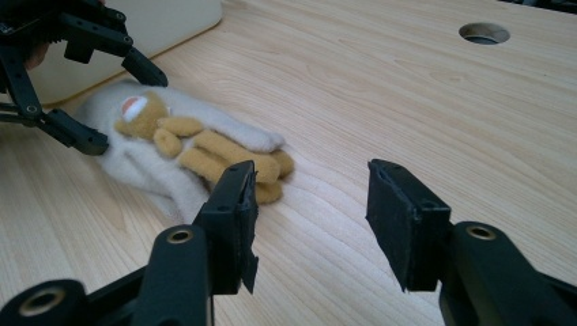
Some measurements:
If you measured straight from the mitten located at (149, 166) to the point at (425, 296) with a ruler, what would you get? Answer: Around 19.4 cm
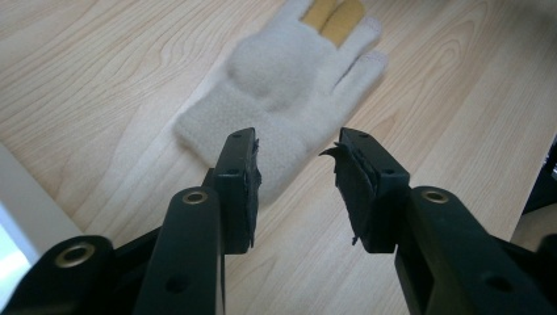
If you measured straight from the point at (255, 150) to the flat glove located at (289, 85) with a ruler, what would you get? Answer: Around 10.4 cm
